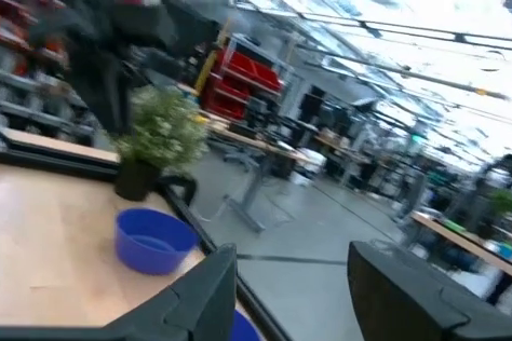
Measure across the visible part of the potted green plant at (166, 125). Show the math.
Physical span ≈ 17.0 cm
Edge pixels: (119, 160), (195, 104)
Span in the image = √((195 − 119)² + (160 − 104)²) = 94 px
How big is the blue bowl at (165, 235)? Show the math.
Physical span ≈ 10.0 cm
Edge pixels: (116, 230), (187, 254)
Span in the image = √((187 − 116)² + (254 − 230)²) = 75 px
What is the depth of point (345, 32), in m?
5.348
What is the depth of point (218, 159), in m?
5.090
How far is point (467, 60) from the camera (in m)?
4.813
